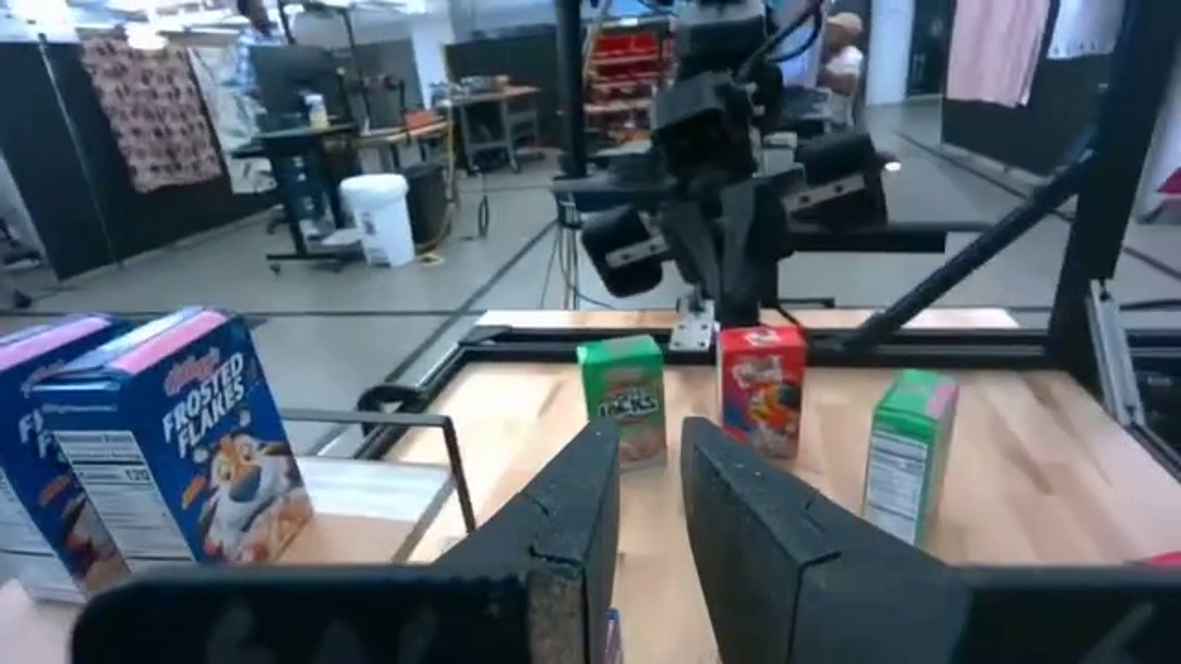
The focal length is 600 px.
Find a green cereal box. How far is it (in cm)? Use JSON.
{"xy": [620, 362], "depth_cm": 52.7}
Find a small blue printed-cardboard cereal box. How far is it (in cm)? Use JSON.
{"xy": [157, 406], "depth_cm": 23.5}
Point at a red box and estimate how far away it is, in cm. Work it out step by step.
Position in the image: (761, 351)
Edges: (720, 392), (801, 392)
Size in the image = 801 - 720 = 81 px
Actual size: about 7.2 cm
Depth = focal length * actual size / size in the image = 600 * 7.2 / 81 = 53.3 cm
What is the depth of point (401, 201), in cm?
418.4
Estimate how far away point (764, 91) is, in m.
0.43
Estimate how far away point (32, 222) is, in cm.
417.4
